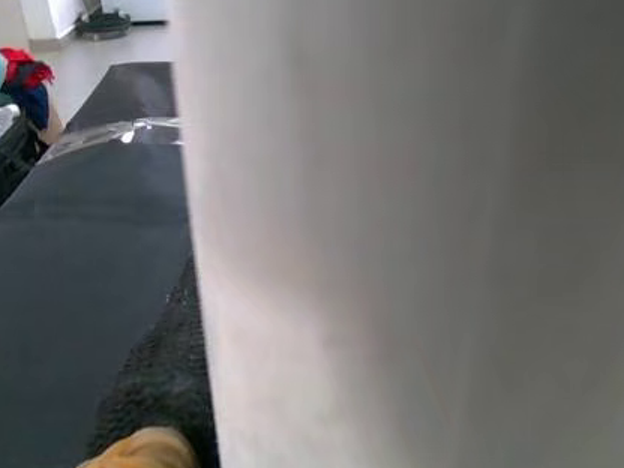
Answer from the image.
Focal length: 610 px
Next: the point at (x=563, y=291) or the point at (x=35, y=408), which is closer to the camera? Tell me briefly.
The point at (x=563, y=291) is closer.
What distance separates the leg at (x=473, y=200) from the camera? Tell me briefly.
The camera is 4.9 cm from the leg at (x=473, y=200).
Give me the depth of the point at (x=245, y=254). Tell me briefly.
5.8 cm or so.
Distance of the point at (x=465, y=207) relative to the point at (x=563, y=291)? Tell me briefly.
About 1.1 cm apart.
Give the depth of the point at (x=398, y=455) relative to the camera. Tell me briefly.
Roughly 6.0 cm.
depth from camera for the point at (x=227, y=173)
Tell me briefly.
Around 5.6 cm.
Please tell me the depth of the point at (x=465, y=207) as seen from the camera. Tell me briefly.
The depth is 4.9 cm.
